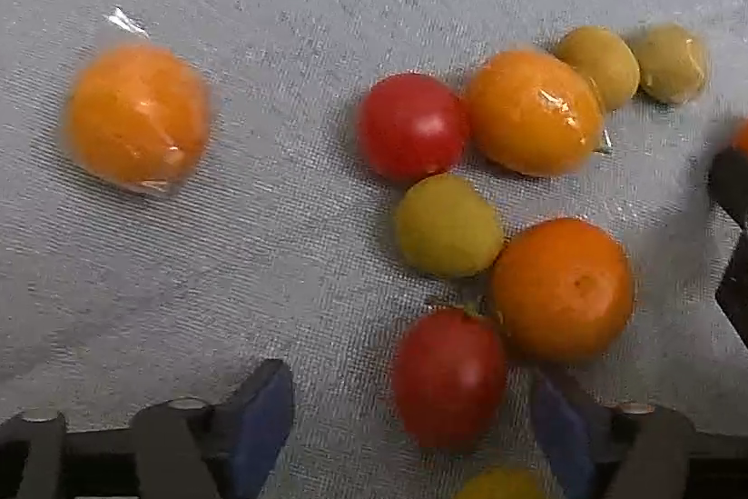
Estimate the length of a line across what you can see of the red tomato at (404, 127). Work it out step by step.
True span ≈ 3.0 cm
Edge pixels: (357, 144), (464, 107)
Apparent span = √((464 - 357)² + (144 - 107)²) = 113 px
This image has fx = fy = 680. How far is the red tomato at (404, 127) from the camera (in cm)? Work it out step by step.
Depth = focal length × true span / apparent span = 680 × 3.0 / 113 = 18.1 cm
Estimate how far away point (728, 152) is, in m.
0.199
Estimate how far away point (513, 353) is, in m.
0.171
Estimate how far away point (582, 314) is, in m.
0.157
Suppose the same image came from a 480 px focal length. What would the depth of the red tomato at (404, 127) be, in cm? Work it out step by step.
Depth = focal length × true span / apparent span = 480 × 3.0 / 113 = 12.7 cm
